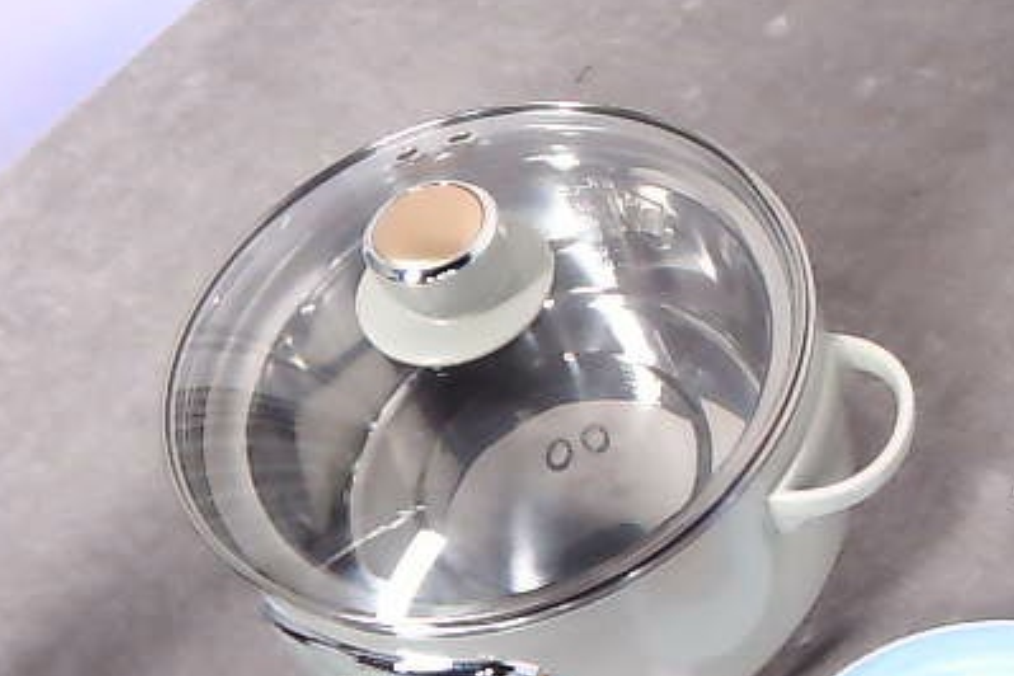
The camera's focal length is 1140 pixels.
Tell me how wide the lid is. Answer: 9.4 in
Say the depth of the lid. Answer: 20.1 in
